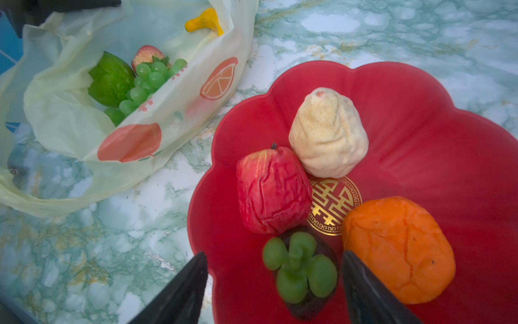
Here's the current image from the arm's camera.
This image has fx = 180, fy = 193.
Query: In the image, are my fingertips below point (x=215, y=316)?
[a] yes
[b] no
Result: b
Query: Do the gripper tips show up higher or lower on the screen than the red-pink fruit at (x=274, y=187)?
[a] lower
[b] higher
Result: a
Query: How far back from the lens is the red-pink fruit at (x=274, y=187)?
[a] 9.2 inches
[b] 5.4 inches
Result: b
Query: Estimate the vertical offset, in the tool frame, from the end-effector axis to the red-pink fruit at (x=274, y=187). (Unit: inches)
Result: 0.3 inches up.
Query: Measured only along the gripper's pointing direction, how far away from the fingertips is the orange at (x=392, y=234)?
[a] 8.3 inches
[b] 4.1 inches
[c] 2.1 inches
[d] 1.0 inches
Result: d
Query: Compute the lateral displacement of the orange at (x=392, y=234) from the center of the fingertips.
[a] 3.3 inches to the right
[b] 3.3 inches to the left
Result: a
